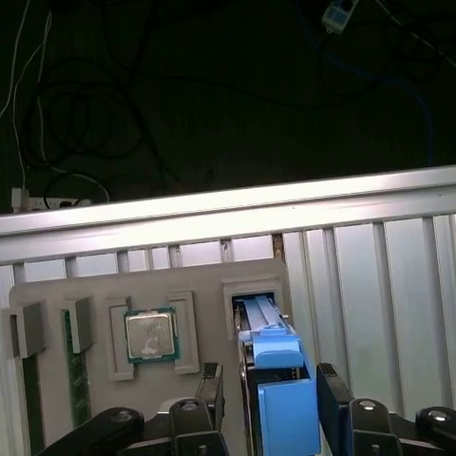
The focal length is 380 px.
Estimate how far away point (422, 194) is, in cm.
29.5
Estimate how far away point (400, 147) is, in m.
1.146
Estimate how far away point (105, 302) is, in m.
0.270
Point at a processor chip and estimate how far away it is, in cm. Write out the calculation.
Pixel: (150, 328)
Edges: (149, 311), (153, 360)
Size in pixels = √((153 - 149)² + (360 - 311)²) = 49 px
Actual size ≈ 3.5 cm
Depth = focal length · actual size / size in pixels = 380 · 3.5 / 49 = 27.1 cm
